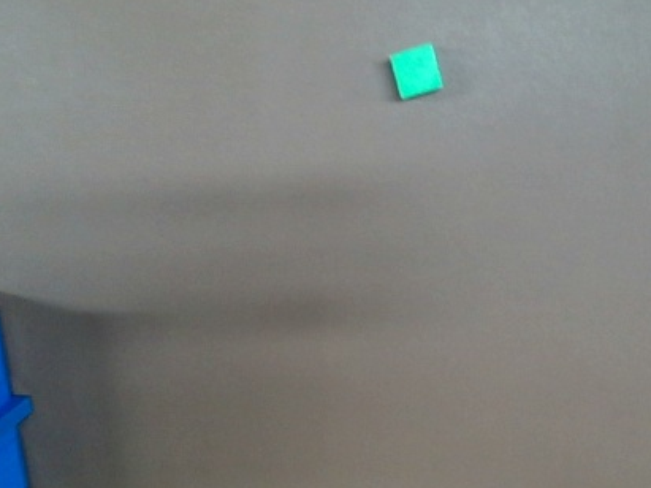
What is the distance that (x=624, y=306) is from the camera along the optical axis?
1.780 ft

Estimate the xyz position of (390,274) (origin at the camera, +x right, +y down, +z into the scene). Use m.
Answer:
(0.061, 0.029, 0.568)

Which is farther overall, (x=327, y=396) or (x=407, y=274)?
(x=327, y=396)

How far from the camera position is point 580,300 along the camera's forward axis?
0.548 metres

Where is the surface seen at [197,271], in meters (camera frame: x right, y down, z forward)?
(-0.120, 0.027, 0.593)

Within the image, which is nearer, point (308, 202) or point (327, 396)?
point (308, 202)

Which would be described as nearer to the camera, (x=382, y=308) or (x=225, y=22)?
(x=225, y=22)

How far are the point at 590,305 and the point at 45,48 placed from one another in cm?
53.5

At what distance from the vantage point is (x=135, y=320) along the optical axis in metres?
0.614

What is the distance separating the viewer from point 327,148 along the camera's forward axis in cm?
55.0

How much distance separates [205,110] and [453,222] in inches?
9.46

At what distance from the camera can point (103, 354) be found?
627mm

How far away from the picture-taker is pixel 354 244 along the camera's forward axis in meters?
0.566

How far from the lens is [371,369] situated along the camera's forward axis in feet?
1.943

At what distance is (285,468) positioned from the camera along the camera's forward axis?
630 mm

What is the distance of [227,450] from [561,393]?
34.6cm

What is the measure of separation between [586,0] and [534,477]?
0.448m

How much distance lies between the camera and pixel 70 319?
24.54 inches

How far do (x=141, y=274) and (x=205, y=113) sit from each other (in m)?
0.166

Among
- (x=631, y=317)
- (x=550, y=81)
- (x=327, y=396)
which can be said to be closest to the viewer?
(x=550, y=81)

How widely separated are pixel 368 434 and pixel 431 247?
0.670ft

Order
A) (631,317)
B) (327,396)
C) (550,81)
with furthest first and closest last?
(327,396) > (631,317) > (550,81)

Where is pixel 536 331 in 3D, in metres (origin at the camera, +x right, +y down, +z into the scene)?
(0.199, 0.083, 0.560)
